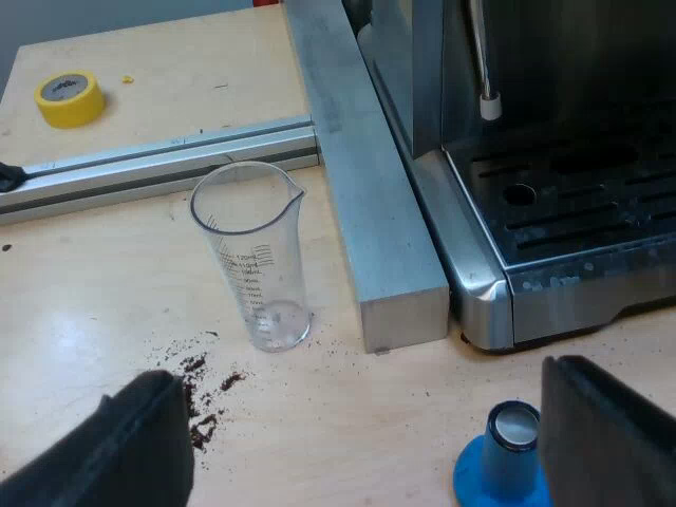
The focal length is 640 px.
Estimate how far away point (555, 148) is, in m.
0.415
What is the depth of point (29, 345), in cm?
41.7
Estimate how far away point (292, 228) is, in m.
0.328
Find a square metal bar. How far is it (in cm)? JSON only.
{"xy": [364, 180], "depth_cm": 41.9}
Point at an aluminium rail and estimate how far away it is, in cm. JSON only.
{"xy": [148, 165], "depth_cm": 48.4}
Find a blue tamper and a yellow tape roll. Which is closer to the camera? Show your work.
Blue tamper: at (505, 456), depth: about 27.5 cm
Yellow tape roll: at (70, 98), depth: about 56.7 cm
Comparison: 27.5 < 56.7
Closer to the camera: blue tamper
